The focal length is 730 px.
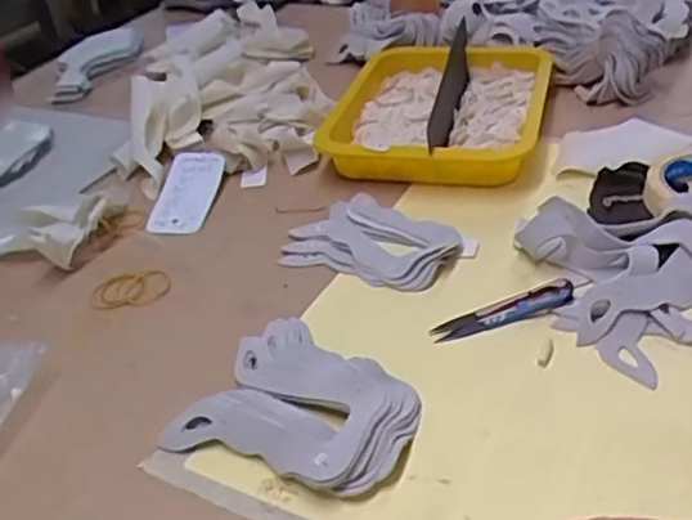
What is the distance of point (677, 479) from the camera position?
377 millimetres

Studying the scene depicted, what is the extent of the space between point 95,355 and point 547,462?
12.18 inches

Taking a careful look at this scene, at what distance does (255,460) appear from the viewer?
1.374 ft

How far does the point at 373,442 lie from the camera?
40.3 centimetres

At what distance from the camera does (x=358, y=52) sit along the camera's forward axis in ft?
3.057

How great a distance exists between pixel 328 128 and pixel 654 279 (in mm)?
324

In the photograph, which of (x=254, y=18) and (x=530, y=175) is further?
(x=254, y=18)

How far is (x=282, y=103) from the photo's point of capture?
0.768m

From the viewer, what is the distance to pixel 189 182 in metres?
0.678

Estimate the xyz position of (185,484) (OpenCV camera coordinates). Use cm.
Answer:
(-9.2, 12.9, 41.7)

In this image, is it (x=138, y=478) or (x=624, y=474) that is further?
(x=138, y=478)

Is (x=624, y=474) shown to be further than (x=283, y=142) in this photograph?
No

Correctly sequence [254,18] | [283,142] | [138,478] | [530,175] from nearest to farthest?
1. [138,478]
2. [530,175]
3. [283,142]
4. [254,18]

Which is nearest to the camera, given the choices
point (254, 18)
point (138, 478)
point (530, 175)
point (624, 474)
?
point (624, 474)

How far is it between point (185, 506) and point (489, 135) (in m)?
0.424

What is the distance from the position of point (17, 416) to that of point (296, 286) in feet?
0.689

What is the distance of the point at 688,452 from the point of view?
390mm

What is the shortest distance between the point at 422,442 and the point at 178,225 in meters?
0.320

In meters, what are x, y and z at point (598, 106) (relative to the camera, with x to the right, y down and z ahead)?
(0.256, -0.156, 0.738)

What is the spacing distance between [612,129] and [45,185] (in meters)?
0.568

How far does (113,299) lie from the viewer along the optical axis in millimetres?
560

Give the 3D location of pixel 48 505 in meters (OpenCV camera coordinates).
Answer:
(-0.168, 0.138, 0.411)

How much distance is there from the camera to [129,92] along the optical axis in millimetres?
791
